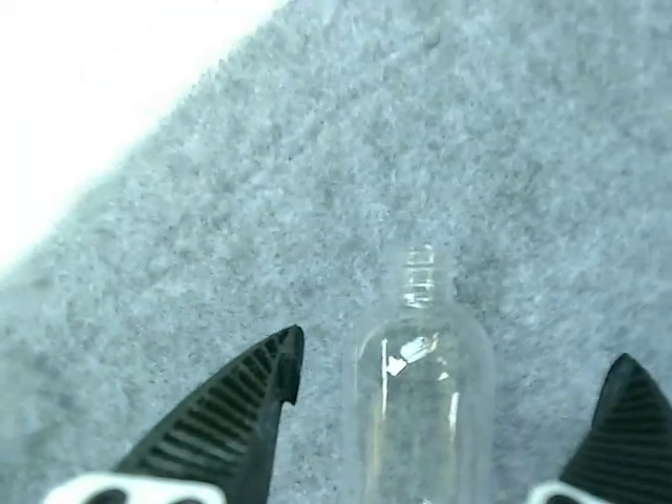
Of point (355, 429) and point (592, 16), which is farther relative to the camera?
point (355, 429)

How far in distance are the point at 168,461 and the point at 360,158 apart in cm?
9.6

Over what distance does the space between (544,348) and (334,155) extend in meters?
0.088

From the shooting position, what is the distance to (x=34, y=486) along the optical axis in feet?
0.540

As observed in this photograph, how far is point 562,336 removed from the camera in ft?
0.478

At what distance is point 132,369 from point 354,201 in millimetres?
91

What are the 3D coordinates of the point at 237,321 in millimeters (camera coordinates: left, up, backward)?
(35, -22, -152)

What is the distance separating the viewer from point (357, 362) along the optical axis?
151 mm

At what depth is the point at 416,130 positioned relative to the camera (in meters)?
0.141

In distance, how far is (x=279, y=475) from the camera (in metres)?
0.158

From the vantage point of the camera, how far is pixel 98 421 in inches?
6.28

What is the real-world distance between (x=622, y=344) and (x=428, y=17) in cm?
11.3

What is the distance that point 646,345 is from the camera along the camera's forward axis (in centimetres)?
14.5

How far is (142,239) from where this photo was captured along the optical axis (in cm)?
15.0

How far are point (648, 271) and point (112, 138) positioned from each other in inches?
6.60

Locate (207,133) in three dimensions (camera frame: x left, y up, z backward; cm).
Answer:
(4.3, 3.6, -14.5)

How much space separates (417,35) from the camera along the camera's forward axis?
0.451 ft

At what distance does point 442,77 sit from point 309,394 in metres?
0.106

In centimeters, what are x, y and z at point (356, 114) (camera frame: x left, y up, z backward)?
(-0.3, 4.1, -14.1)
